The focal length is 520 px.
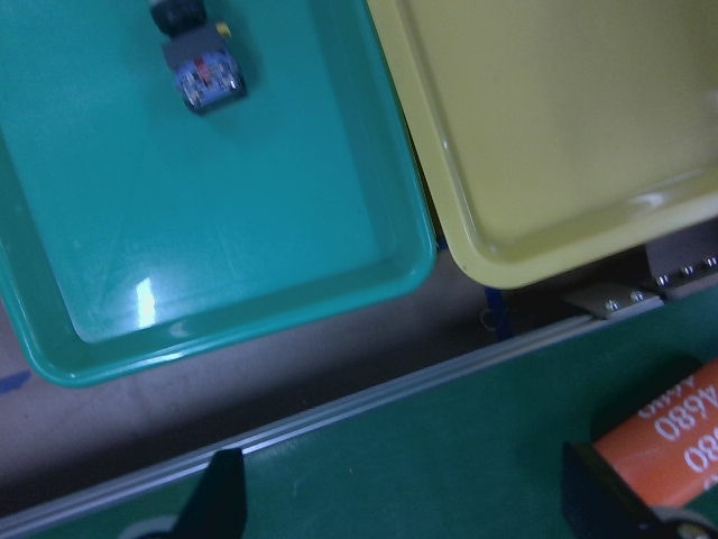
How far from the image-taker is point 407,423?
0.919 feet

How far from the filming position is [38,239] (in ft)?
1.037

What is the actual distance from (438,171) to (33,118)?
24.2cm

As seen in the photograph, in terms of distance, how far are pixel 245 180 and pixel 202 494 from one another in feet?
0.760

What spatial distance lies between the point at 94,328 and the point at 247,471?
0.451 feet

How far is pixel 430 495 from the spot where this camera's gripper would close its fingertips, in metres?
0.144

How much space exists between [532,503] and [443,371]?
8.9 centimetres

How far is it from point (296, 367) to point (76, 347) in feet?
0.446

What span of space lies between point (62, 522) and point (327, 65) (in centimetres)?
29.3

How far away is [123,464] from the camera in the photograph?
345mm

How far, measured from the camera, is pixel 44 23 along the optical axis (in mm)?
303

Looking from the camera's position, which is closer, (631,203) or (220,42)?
(220,42)

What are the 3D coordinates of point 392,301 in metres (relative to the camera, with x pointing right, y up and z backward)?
(0.020, -0.021, -0.340)

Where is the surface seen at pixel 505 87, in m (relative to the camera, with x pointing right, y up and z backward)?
(0.089, 0.113, -0.324)

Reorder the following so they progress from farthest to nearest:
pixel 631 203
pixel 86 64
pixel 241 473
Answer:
pixel 631 203 → pixel 86 64 → pixel 241 473

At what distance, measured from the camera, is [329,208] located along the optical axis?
32.7 cm

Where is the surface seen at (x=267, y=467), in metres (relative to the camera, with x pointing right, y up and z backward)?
(-0.050, -0.106, -0.279)

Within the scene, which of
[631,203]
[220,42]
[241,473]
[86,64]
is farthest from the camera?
[631,203]

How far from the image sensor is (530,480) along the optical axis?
0.287 meters

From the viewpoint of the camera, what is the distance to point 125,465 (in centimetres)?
34.5

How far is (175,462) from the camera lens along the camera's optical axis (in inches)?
11.58

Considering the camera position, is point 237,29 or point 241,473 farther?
point 237,29

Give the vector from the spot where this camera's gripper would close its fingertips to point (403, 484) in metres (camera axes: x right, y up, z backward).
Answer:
(0.011, -0.059, -0.124)

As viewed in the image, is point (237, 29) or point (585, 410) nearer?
point (585, 410)

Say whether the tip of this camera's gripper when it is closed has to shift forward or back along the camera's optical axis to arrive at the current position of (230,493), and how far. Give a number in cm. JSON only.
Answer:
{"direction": "back", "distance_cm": 3.0}

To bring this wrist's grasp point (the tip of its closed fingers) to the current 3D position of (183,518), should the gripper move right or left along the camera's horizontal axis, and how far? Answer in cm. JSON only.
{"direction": "left", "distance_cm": 5.0}

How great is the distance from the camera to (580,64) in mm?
324
